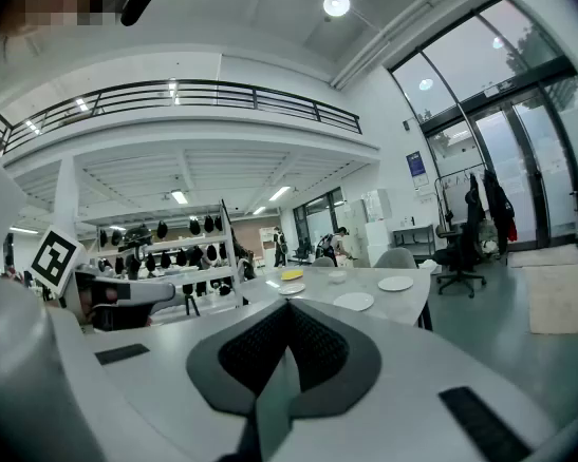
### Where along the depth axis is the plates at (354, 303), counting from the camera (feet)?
about 2 ft

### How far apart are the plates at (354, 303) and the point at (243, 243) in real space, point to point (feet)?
about 16 ft

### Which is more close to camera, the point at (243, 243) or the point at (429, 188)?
the point at (429, 188)

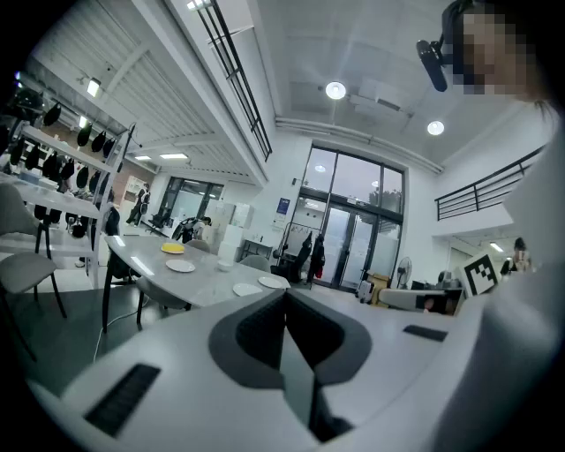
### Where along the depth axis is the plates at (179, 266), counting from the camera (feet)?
about 2 ft

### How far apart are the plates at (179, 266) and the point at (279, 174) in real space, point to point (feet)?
about 13 ft

